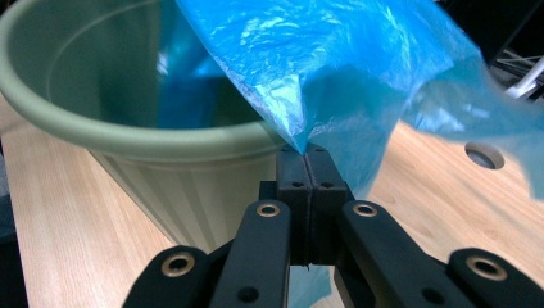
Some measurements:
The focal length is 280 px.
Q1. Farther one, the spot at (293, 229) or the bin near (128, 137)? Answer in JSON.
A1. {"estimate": "bin near (128, 137)"}

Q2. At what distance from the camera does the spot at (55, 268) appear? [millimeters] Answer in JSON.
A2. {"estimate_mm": 256}

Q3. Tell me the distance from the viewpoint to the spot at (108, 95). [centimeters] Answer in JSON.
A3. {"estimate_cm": 22.8}

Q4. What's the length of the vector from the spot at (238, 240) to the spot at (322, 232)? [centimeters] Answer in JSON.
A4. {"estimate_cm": 2.9}

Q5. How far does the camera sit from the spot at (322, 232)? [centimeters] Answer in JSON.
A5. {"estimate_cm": 8.0}

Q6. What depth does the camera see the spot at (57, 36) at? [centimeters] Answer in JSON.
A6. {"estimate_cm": 18.2}

